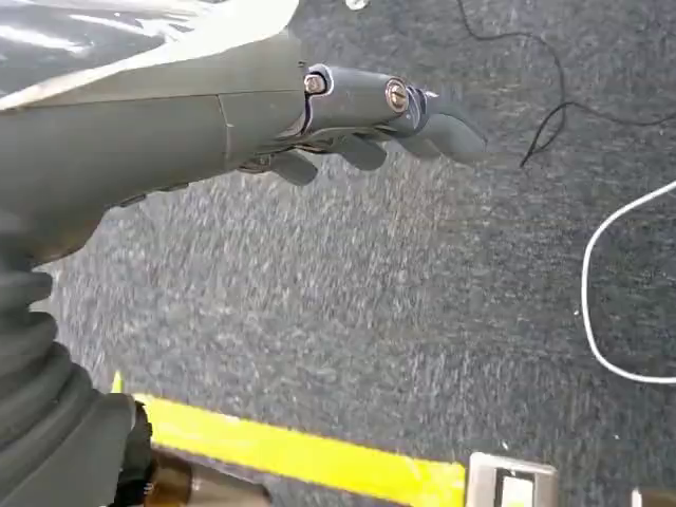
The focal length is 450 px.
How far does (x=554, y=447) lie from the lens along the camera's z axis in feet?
2.312

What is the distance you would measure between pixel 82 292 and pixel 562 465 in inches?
36.75

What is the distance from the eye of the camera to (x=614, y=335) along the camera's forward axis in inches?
29.05

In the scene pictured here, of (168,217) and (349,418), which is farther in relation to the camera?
(168,217)

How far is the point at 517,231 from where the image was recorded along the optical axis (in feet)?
2.706

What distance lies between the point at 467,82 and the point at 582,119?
0.246 metres

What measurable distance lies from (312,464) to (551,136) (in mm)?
758

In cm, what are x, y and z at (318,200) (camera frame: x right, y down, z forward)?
(-3.7, -10.6, 91.0)

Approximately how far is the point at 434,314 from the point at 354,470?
0.295m

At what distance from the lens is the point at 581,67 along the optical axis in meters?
0.912

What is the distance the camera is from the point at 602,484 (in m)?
0.678

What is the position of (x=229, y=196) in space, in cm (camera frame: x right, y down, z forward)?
(-21.8, -11.5, 94.3)

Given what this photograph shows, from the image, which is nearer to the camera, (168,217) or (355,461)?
(355,461)

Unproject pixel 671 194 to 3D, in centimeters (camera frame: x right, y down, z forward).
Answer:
(62.6, -11.0, 79.9)

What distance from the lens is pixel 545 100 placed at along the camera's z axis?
2.950 ft

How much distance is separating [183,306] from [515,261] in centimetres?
63.1

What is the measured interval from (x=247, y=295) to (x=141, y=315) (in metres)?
0.212

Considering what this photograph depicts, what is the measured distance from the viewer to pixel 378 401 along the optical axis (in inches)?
30.46

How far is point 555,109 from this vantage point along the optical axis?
890mm

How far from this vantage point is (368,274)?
84.7 cm
